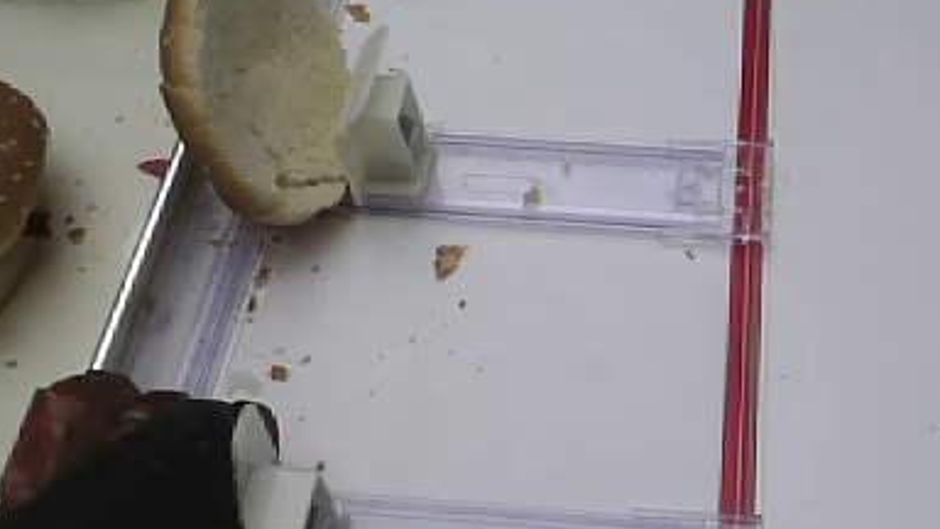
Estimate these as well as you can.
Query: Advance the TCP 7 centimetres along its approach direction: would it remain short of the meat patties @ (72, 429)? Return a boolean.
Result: true
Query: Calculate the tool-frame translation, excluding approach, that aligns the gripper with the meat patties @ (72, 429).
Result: The gripper should go 13.5 centimetres to the left and 8.7 centimetres down.
